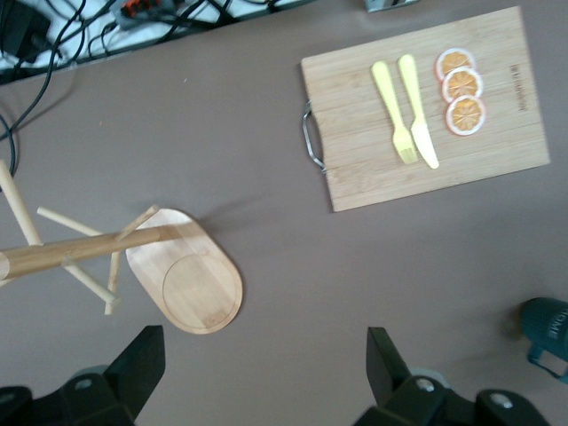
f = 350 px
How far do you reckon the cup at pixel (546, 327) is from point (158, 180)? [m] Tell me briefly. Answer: The distance of the cup at pixel (546, 327) from point (158, 180) is about 0.614 metres.
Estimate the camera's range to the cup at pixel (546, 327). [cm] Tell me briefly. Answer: From where the picture was taken, the cup at pixel (546, 327) is about 47.9 centimetres away.
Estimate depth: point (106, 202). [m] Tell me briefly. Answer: Point (106, 202) has a depth from the camera of 0.558 metres.
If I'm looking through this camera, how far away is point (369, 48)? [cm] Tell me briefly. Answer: Point (369, 48) appears at a camera distance of 51.4 centimetres.
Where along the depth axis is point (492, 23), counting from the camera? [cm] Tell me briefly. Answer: The distance from the camera to point (492, 23) is 50.5 centimetres.
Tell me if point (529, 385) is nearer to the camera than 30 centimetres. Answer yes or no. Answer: no
